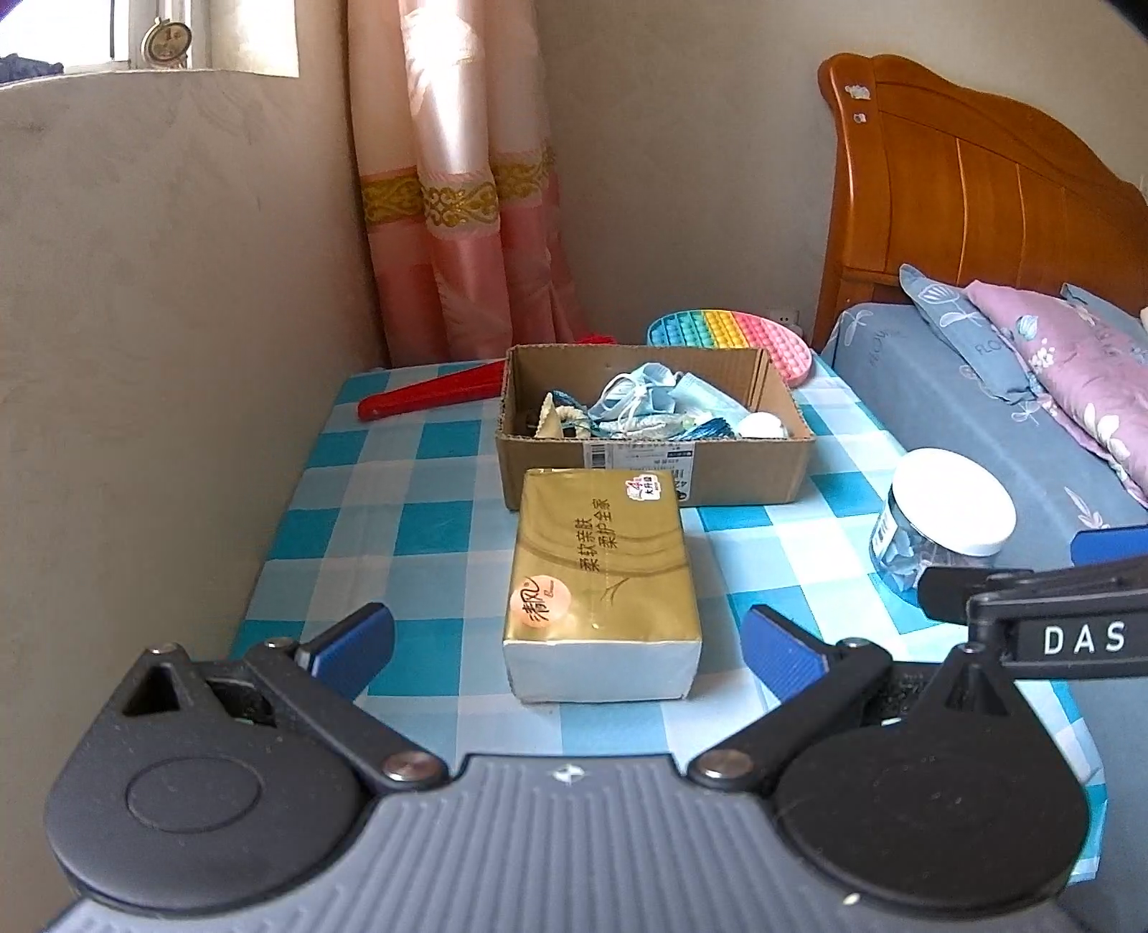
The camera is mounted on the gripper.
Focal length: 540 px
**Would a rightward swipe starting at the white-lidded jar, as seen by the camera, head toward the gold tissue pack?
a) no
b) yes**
a

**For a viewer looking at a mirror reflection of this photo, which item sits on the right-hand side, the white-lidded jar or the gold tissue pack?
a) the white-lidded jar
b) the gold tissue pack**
b

